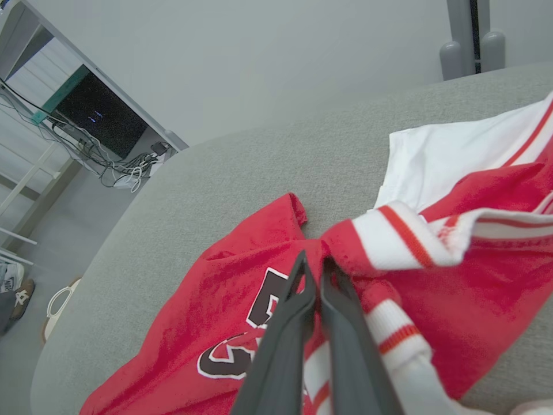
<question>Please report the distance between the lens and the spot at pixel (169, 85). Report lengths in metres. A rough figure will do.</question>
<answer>0.87</answer>
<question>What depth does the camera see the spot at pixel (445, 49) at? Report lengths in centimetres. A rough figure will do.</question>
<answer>50</answer>
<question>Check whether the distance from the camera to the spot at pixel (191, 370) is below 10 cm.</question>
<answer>No.</answer>
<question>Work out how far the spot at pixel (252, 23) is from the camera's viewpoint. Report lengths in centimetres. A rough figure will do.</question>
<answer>62</answer>
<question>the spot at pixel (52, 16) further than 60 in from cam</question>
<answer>No.</answer>
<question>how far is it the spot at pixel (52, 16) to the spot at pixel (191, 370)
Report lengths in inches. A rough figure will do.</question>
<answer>40</answer>
